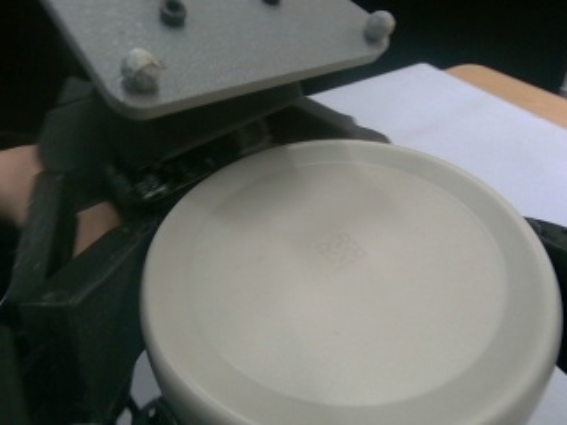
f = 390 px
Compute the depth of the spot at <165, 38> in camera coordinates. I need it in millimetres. 63 mm
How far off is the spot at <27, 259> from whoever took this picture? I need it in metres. 0.089 m
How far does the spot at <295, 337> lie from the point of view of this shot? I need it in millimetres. 62 mm
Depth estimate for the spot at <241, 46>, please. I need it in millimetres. 68 mm
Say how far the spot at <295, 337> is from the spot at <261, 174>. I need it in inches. 1.6 in
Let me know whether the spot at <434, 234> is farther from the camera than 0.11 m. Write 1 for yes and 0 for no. 0
